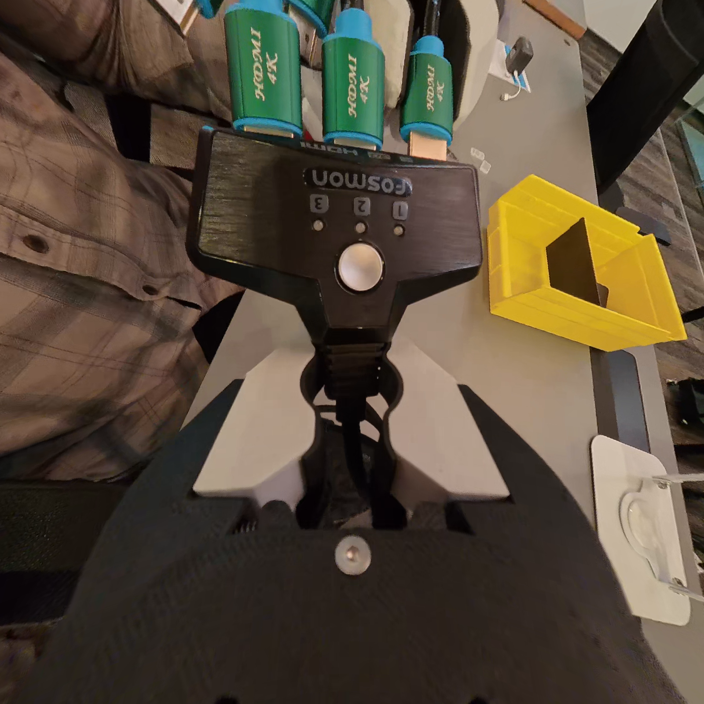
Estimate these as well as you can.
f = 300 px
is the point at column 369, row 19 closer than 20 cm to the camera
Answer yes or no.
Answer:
Yes.
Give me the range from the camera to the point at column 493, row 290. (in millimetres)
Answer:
Roughly 469 mm from the viewpoint.
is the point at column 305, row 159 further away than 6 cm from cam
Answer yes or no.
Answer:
Yes.
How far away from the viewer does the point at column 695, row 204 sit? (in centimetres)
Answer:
About 289.5 cm from the camera.
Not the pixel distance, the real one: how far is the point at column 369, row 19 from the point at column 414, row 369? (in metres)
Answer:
About 0.107 m, straight-line.
